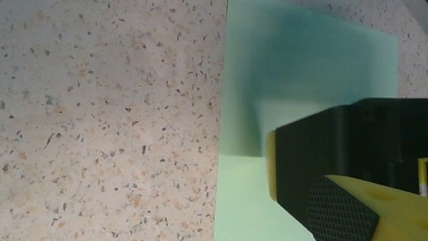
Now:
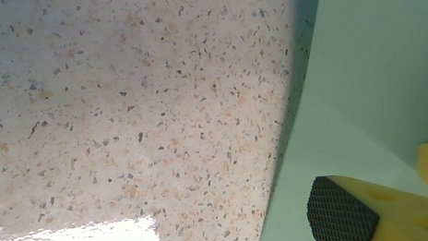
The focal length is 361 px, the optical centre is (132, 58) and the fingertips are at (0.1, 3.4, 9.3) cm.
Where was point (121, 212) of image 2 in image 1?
[126, 220]
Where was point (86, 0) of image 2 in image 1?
[96, 26]
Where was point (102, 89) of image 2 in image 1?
[110, 105]
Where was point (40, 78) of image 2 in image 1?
[55, 95]
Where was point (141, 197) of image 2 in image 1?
[145, 205]
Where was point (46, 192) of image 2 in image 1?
[59, 198]
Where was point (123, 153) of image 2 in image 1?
[128, 164]
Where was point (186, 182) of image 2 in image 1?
[186, 193]
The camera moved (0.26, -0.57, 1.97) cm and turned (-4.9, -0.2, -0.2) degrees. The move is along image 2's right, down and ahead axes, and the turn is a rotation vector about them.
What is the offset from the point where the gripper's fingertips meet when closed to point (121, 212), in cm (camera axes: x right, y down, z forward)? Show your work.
In image 1: (126, 220)
Lens distortion: small
With the camera's turn undone = (126, 220) rotated by (4.9, 0.2, 0.2) degrees = (127, 184)
Disparity in y = 184 - 212 = -28 px
Pixels from centre = 184 - 58 = 126 px
Depth = (focal length * move down - pixels from centre * move ahead) / disparity = (361 * (-0.57) - 126 * 1.97) / (-28) = (-205.77 - 248.22) / (-28) = -453.99 / (-28) = 16.2 cm
Right of the camera = (x - centre x) * depth / focal length = (121 - 132) * 16.2 / 361 = -0.5 cm
Down from the camera = (y - centre y) * depth / focal length = (212 - 58) * 16.2 / 361 = 6.9 cm
Offset = (right, down, depth) - fingertips = (-0.5, 6.9, 16.2) - (0.1, 3.4, 9.3) = (-0.6, 3.5, 6.9) cm
Between the fingers? no
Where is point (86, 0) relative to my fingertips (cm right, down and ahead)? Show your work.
In image 1: (96, 26)
Lens distortion: small, but the shift is too small to rely on once the turn is undone
Depth: about 15.0 cm
Right of the camera = (x - centre x) * depth / focal length = (86 - 132) * 15.0 / 361 = -1.9 cm
Down from the camera = (y - centre y) * depth / focal length = (0 - 58) * 15.0 / 361 = -2.4 cm
Offset = (right, down, depth) - fingertips = (-1.9, -2.4, 15.0) - (0.1, 3.4, 9.3) = (-2.0, -5.8, 5.7) cm
Between the fingers? no
